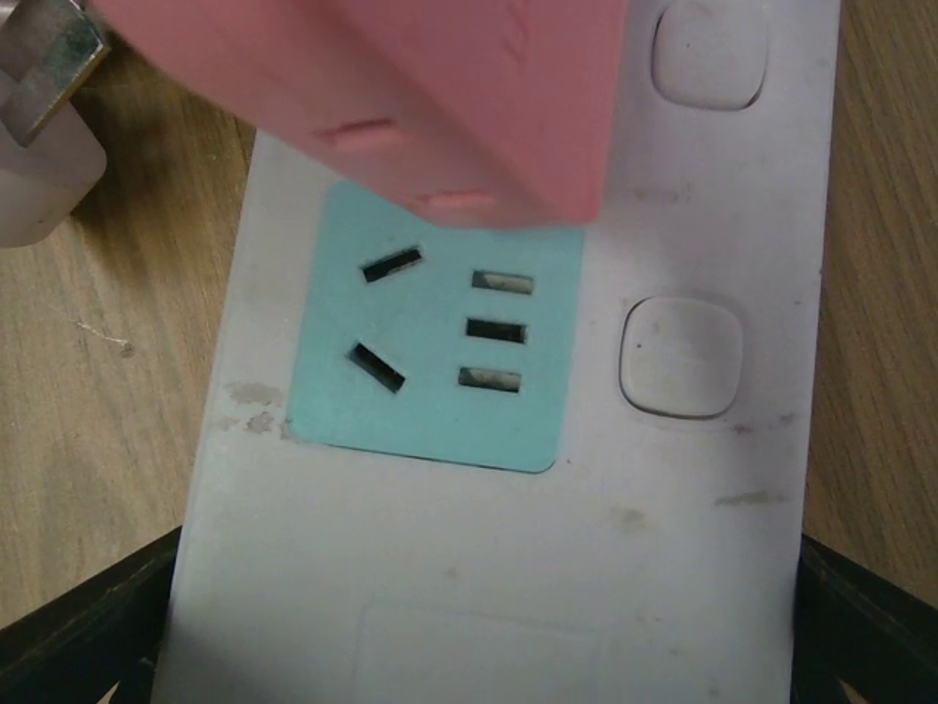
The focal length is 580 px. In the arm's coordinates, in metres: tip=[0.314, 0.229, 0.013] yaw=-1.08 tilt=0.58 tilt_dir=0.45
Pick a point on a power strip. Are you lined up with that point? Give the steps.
Power strip: pixel (623, 572)
Going straight down, the gripper lands at: (474, 551)
Offset right in the picture: about 0.018 m
Offset up in the picture: about 0.003 m
Picture right, in the arm's axes = (cos(yaw), sin(yaw)) = (cos(-1.08), sin(-1.08)) = (0.471, -0.882)
Picture up, in the arm's axes = (-sin(yaw), cos(yaw)) = (0.882, 0.471)
Move = offset right * picture right + offset up * picture up = 0.018 * (0.471, -0.882) + 0.003 * (0.882, 0.471) = (0.011, -0.014) m
Goal = tip + move = (0.314, 0.229) + (0.011, -0.014) = (0.325, 0.215) m
Length of the move = sqrt(0.011^2 + (-0.014)^2) = 0.018 m
Lined up (within 0.02 m)? 0.018 < 0.02, so yes
